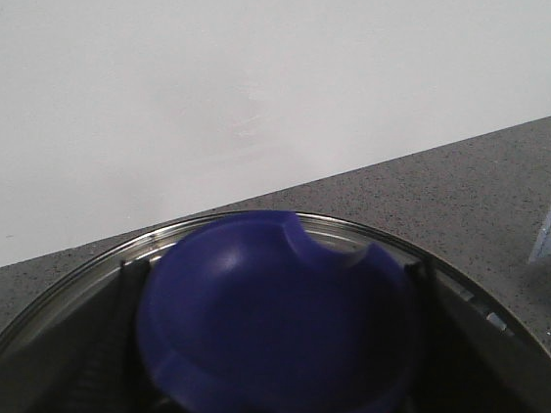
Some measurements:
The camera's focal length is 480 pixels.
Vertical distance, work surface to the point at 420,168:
0.0 cm
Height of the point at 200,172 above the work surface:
3.9 cm
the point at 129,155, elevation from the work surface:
6.9 cm
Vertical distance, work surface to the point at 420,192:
0.0 cm
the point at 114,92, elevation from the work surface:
12.2 cm
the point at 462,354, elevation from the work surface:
21.2 cm
